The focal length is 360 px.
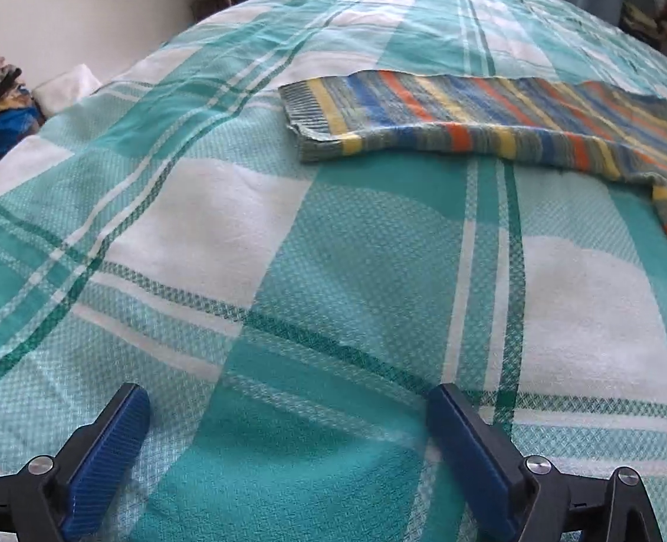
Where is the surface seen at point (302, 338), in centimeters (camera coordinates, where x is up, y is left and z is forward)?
(-2.1, 1.0, 11.5)

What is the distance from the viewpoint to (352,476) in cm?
8.8

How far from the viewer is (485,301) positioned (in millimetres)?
121

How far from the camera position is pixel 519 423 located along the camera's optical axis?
0.095m

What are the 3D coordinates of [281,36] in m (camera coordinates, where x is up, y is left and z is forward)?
(0.242, 0.046, 0.317)

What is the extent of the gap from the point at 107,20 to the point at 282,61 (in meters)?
1.737

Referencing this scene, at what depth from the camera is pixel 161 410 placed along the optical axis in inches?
3.74

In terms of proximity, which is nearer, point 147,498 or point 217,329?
point 147,498

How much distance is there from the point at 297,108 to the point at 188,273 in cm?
13.3

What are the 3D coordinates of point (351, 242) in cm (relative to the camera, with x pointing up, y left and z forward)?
(1.1, -0.7, 14.0)

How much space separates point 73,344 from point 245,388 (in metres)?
0.068

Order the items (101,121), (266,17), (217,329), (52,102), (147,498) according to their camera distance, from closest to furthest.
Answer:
(147,498)
(217,329)
(101,121)
(266,17)
(52,102)

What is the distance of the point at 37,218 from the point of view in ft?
0.463

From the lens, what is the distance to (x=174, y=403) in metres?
0.097

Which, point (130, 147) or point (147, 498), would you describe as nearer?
point (147, 498)

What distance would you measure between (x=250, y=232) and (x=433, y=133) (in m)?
0.105

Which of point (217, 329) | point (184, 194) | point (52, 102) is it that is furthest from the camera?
point (52, 102)

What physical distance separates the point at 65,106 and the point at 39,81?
0.745 ft

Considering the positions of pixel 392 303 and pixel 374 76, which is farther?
pixel 374 76

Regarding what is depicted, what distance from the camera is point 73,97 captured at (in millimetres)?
1056

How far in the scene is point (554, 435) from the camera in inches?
3.54

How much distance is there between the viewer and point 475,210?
0.495 feet

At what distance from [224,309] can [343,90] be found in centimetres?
17.2
